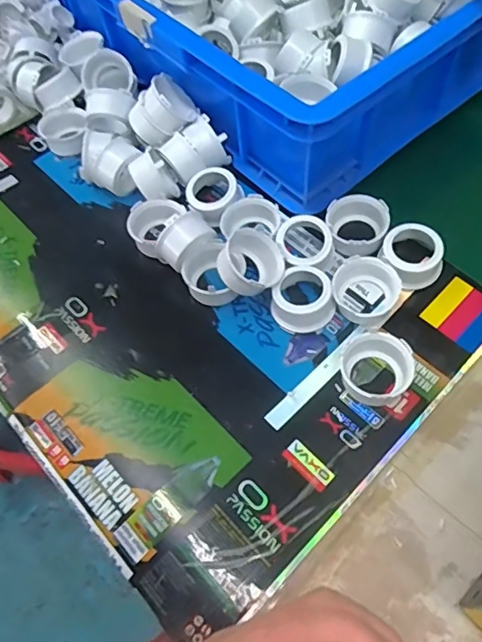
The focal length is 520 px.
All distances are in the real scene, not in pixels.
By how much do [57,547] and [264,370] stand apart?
0.828 meters

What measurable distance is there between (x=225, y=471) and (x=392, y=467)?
4.71 inches

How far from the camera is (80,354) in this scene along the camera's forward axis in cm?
42.8

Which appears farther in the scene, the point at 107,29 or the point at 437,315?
the point at 107,29

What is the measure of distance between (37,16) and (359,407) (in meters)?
0.567

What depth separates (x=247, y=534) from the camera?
353mm

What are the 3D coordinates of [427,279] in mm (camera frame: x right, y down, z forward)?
(157, -35, 431)

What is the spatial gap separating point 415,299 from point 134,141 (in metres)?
0.327

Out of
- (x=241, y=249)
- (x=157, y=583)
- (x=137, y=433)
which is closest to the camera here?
(x=157, y=583)

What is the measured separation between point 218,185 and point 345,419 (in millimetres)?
261

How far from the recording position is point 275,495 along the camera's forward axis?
366 millimetres

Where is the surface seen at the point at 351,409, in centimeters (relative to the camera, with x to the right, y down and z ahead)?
(8.5, 6.7, 39.7)

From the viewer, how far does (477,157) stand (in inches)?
26.23

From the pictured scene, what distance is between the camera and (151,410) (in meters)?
0.400

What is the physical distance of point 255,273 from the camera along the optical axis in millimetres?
461

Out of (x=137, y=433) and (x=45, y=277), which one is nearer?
(x=137, y=433)

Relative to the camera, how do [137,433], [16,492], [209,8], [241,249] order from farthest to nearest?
1. [16,492]
2. [209,8]
3. [241,249]
4. [137,433]

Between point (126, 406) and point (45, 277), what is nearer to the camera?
point (126, 406)

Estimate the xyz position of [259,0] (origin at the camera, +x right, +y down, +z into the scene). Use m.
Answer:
(0.017, -0.302, 0.474)

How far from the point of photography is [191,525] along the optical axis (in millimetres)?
356

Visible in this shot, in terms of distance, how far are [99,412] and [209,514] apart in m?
0.114

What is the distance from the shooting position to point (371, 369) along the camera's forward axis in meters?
0.413

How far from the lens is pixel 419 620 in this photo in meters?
0.326
